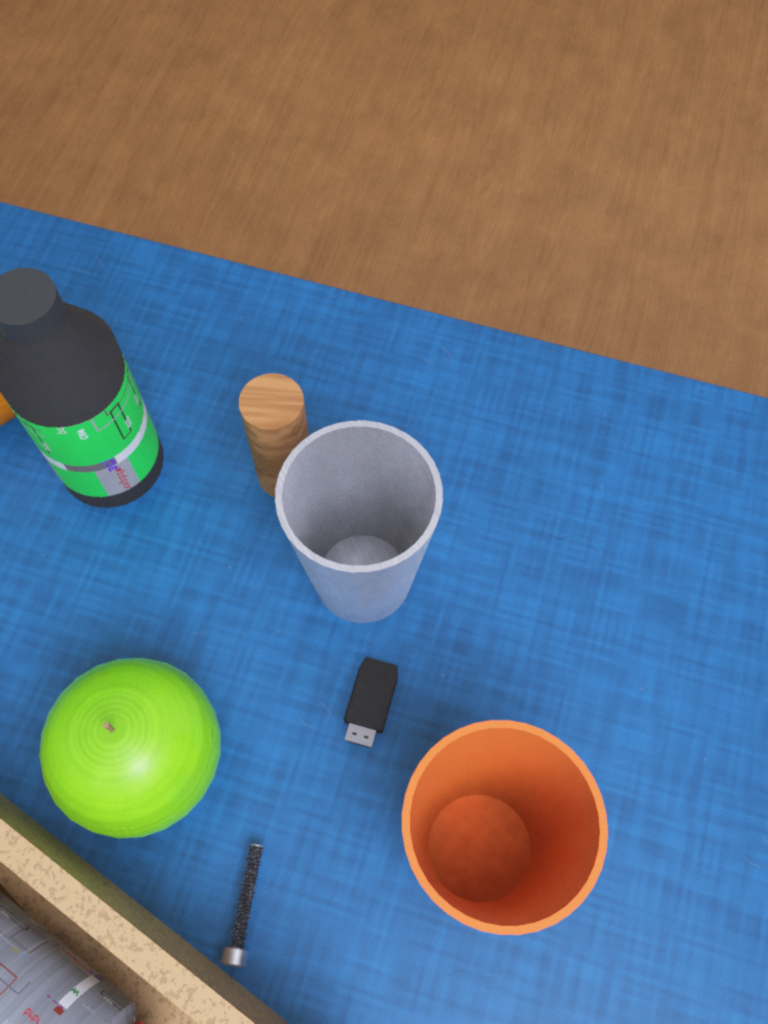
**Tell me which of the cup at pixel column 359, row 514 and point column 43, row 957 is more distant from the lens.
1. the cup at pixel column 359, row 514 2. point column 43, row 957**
1

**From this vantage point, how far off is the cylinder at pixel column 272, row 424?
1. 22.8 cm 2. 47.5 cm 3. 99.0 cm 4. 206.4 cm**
2

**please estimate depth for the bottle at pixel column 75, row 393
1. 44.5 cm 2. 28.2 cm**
1

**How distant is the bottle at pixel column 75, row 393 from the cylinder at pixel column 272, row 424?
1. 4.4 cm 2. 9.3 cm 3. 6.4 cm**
2

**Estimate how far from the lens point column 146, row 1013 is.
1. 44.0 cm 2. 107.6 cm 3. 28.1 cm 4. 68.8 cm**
1

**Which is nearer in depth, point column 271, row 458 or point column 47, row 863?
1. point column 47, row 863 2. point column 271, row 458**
1

